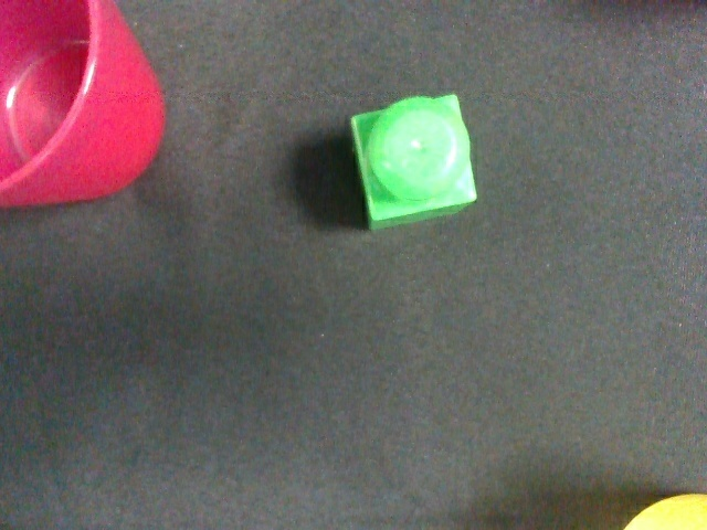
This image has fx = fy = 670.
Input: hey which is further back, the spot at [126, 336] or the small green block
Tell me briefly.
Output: The more distant is the spot at [126, 336].
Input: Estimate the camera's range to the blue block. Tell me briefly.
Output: There isn't a blue block in this view.
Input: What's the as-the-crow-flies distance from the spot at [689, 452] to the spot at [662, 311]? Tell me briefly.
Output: 4.8 centimeters or so.
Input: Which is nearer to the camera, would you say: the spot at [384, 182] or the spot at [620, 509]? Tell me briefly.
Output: Going with the spot at [384, 182].
